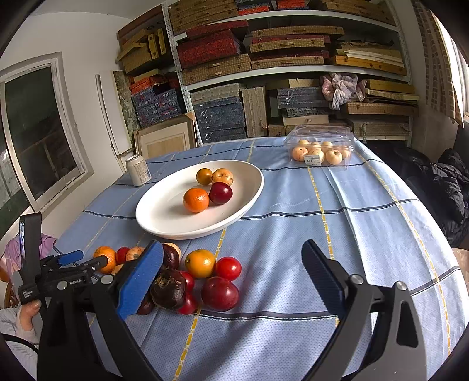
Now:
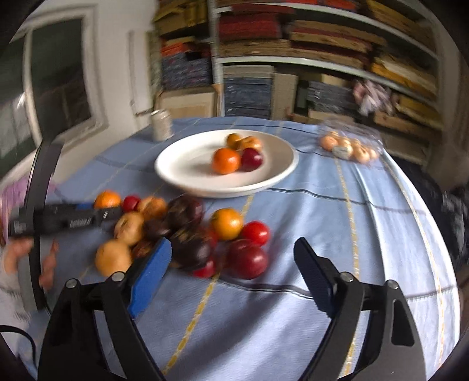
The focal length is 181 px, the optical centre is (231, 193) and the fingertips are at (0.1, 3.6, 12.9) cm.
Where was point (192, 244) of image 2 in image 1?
[169, 288]
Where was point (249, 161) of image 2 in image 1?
[219, 195]
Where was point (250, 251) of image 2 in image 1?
[221, 287]
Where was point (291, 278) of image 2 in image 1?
[265, 304]
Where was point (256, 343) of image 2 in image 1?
[238, 365]
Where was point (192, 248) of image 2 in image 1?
[170, 291]
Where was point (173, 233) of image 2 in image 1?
[156, 279]
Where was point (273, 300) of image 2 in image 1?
[250, 326]
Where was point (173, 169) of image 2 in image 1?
[151, 216]
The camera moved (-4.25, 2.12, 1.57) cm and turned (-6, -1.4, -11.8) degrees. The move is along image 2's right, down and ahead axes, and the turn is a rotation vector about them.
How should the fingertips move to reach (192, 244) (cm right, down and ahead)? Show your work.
Match in image 1: (169, 288)
Lens distortion: too large to triangulate
Depth by eye ≈ 14.8 cm
Right of the camera ≈ -3.3 cm
Down from the camera ≈ 4.4 cm
Offset = (right, down, depth) - fingertips = (-3.3, 4.4, 14.8) - (0.1, 3.6, 12.9) = (-3.4, 0.8, 1.9) cm
Would closing now pinch that exact spot? no
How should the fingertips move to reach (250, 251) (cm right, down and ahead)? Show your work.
Match in image 1: (221, 287)
Lens distortion: too large to triangulate
Depth by eye ≈ 15.6 cm
Right of the camera ≈ 1.7 cm
Down from the camera ≈ 5.2 cm
Offset = (right, down, depth) - fingertips = (1.7, 5.2, 15.6) - (0.1, 3.6, 12.9) = (1.6, 1.6, 2.7) cm
Would closing now pinch that exact spot? no
